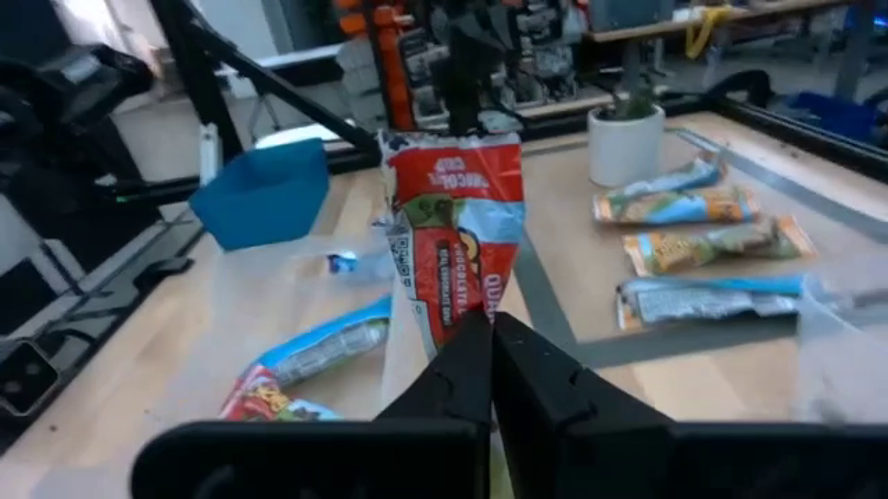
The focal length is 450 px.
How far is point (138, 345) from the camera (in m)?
0.385
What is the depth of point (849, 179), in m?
0.425
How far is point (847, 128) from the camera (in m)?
2.179
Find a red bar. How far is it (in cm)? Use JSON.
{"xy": [454, 221], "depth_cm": 10.0}
